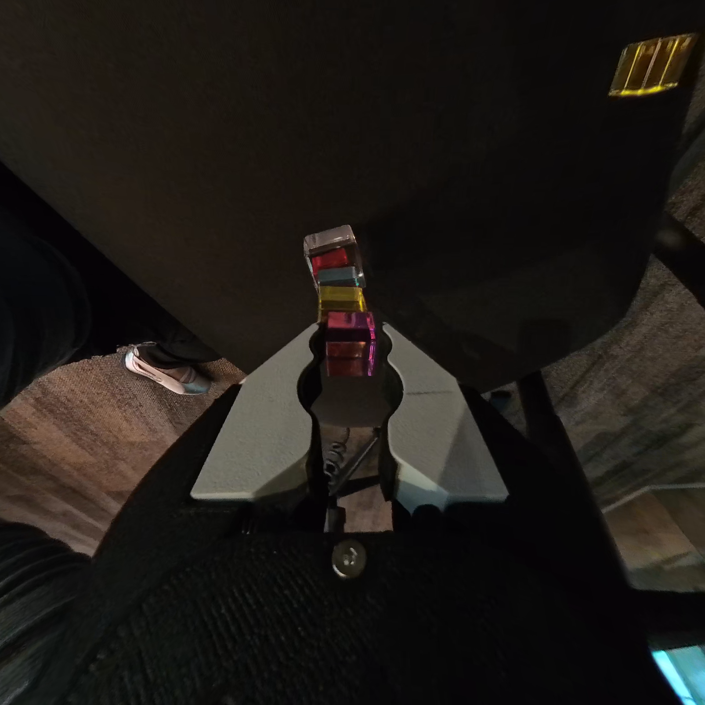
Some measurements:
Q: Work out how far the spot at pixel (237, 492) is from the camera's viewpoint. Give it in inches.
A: about 2.5in
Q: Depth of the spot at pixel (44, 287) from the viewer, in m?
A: about 0.454m
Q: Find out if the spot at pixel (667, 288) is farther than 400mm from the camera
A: yes
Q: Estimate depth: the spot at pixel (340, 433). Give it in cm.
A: about 131.1cm
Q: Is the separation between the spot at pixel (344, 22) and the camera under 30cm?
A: yes
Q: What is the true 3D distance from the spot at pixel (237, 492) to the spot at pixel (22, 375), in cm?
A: about 60.2cm
